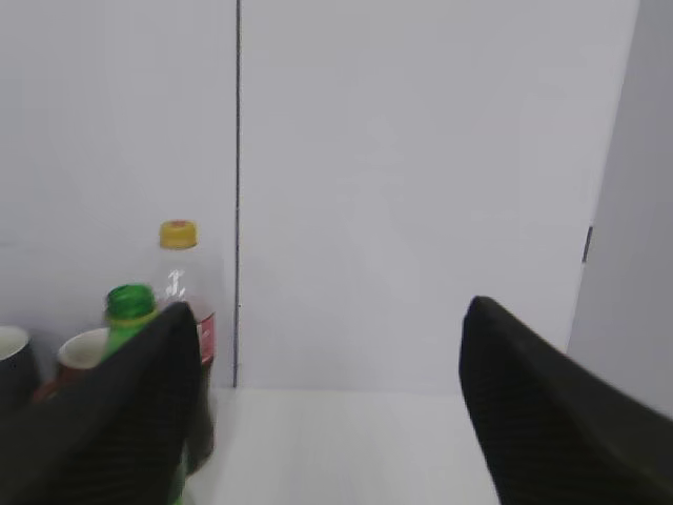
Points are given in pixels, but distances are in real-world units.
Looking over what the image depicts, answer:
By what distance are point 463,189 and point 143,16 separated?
34.8cm

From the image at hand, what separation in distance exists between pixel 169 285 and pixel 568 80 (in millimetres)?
419

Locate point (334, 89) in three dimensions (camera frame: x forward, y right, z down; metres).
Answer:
(0.498, -0.004, -0.138)

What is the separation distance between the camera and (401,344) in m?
0.585

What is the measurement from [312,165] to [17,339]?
0.345 m

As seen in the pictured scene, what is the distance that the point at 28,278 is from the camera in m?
0.552

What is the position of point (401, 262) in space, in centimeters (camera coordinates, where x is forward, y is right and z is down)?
(55.9, 6.8, 3.2)

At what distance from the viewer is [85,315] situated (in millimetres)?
568

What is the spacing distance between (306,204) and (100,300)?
0.816 ft

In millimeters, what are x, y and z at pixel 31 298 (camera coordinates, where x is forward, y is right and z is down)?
(559, -331, 70)

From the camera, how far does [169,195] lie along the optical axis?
52.8 cm

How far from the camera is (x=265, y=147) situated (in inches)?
20.26

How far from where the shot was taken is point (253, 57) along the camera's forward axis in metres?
0.485

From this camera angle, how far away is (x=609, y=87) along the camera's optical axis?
1.679ft

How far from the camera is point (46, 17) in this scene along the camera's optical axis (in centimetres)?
47.1

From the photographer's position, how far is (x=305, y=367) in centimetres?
58.6

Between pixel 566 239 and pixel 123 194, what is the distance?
1.534 feet

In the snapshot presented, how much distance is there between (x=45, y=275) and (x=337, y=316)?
0.313 metres
